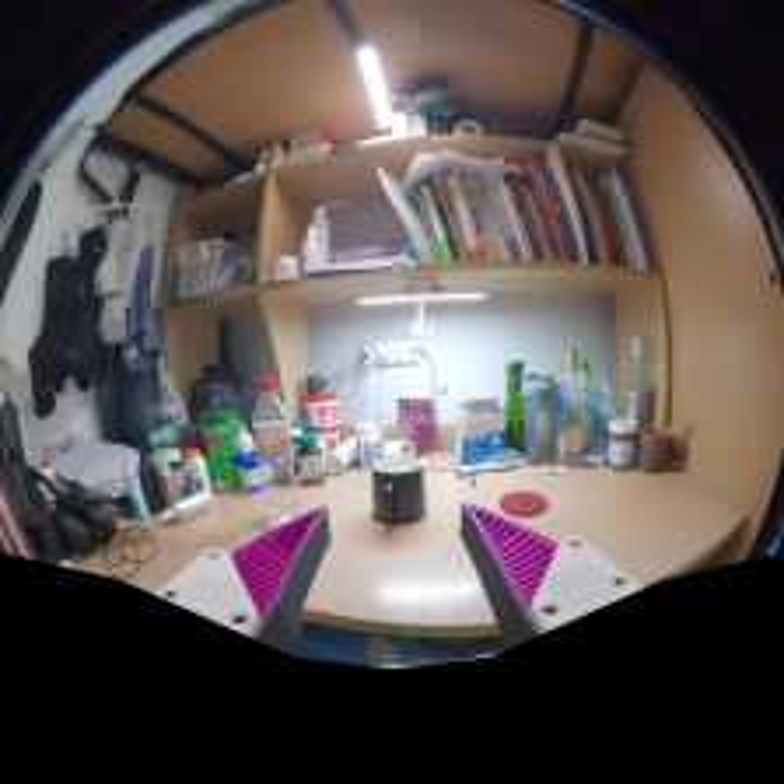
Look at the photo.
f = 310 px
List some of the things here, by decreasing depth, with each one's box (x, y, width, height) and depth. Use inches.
1. green glass bottle: [504, 360, 21, 92]; 30.8 in
2. gray shaker bottle: [522, 374, 34, 92]; 26.5 in
3. book: [416, 182, 36, 80]; 25.6 in
4. clear plastic bottle: [626, 336, 25, 91]; 24.7 in
5. book: [469, 172, 42, 90]; 23.9 in
6. book: [434, 172, 35, 87]; 23.9 in
7. book: [483, 168, 49, 91]; 23.6 in
8. book: [444, 172, 39, 87]; 23.3 in
9. book: [518, 172, 42, 87]; 23.1 in
10. book: [570, 168, 39, 98]; 20.3 in
11. book: [546, 144, 42, 118]; 19.9 in
12. red round coaster: [500, 490, 50, 28]; 19.7 in
13. black mug: [371, 458, 56, 67]; 19.1 in
14. clear plastic bottle: [252, 378, 42, 108]; 17.7 in

